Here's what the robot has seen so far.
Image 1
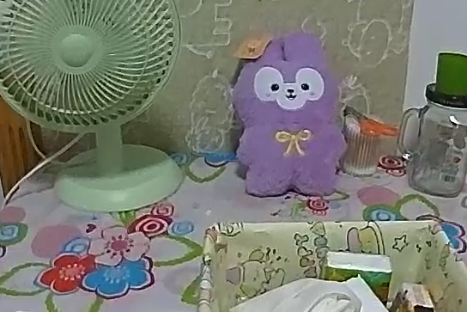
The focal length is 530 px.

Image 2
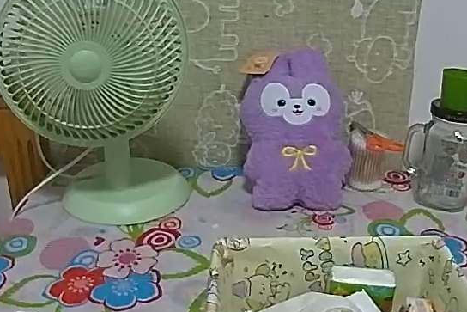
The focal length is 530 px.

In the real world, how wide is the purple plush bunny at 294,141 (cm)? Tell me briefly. The purple plush bunny at 294,141: about 13 centimetres.
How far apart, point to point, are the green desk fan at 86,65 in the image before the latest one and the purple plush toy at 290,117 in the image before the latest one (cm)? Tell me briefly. Roughly 27 centimetres.
